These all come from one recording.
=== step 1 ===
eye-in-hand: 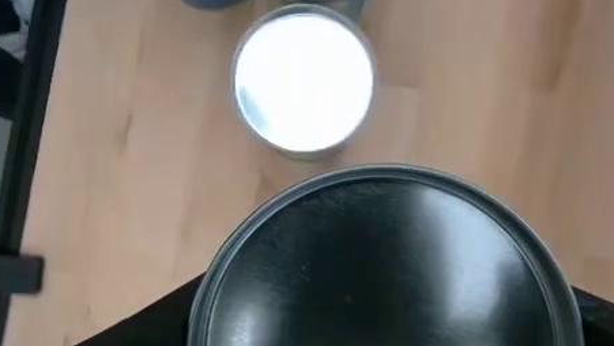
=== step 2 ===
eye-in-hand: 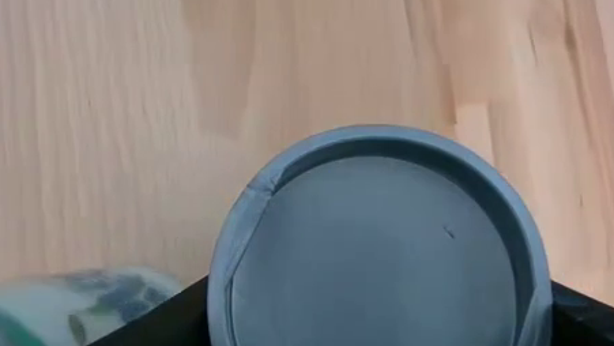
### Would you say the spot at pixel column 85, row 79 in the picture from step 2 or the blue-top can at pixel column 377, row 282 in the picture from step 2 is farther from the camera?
The spot at pixel column 85, row 79 in the picture from step 2 sits farther back.

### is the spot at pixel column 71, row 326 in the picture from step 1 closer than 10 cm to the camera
no

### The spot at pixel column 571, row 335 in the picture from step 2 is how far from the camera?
Maybe 7.1 cm.

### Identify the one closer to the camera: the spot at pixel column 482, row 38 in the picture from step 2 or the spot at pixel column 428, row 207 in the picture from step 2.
Going with the spot at pixel column 428, row 207 in the picture from step 2.

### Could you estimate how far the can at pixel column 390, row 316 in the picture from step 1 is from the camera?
7.6 cm.

